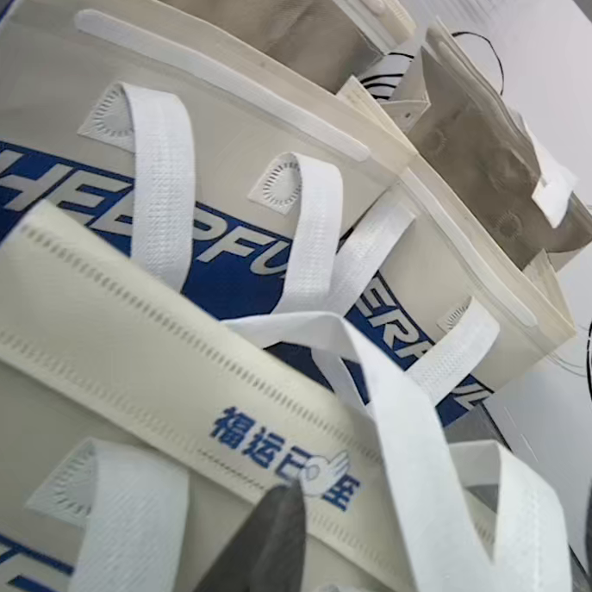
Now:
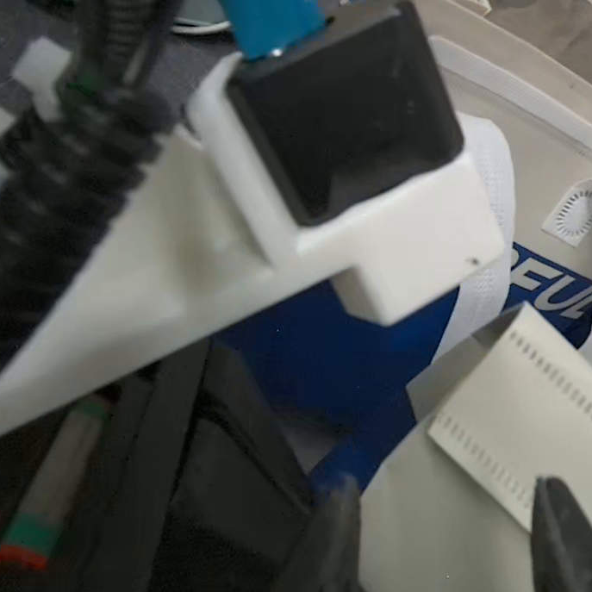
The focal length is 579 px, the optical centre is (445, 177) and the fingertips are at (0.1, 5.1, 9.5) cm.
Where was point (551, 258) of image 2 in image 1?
[262, 226]
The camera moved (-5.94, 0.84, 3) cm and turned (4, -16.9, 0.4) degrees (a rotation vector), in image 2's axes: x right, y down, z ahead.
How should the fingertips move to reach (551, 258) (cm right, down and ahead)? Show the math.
Match in image 1: (262, 226)
Lens distortion: small
With the camera's turn undone = (262, 226) rotated by (-4, 16.9, -0.4) degrees = (438, 265)
Parallax in x = 438 - 551 = -113 px
Pixels from centre = 438 - 445 = -7 px
Depth = (focal length × move right - pixels from centre × move ahead) / parallax = (579 × (-5.94) - (-7) × 3) / (-113) = (-3439.26 - (-21)) / (-113) = -3418.26 / (-113) = 30.3 cm
Right of the camera ≈ 5.6 cm
Down from the camera ≈ 4.0 cm
From the fingertips = (right, down, depth) - fingertips = (5.6, 4.0, 30.3) - (0.1, 5.1, 9.5) = (5.5, -1.1, 20.8) cm
If I closed now, would that point be between the fingertips? no
